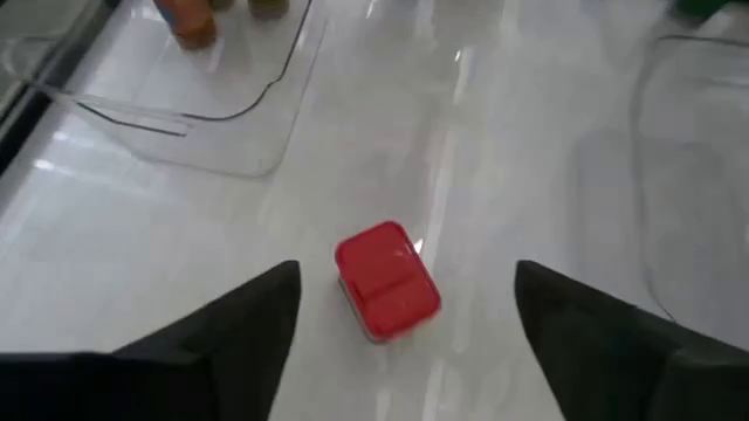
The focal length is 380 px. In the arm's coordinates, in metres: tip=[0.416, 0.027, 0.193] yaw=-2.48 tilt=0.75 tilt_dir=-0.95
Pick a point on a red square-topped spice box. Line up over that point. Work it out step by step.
Red square-topped spice box: at (386, 281)
Spot straight below the gripper: (388, 327)
Gap right in the image ≈ -0.001 m
Gap up in the image ≈ 0.026 m
Image right, in the arm's axes = (cos(yaw), sin(yaw)) = (cos(-2.48), sin(-2.48)) = (-0.789, -0.614)
Image up, in the arm's axes = (-sin(yaw), cos(yaw)) = (0.614, -0.789)
Move = gap right · image right + gap up · image up = -0.001 · (-0.789, -0.614) + 0.026 · (0.614, -0.789) = (0.017, -0.020) m
New position = tip + move = (0.416, 0.027) + (0.017, -0.020) = (0.433, 0.007) m
Distance to move = √(0.017² + (-0.020)²) = 0.026 m
Lined up before moving (within 0.02 m)? 0.026 ≥ 0.02, so no
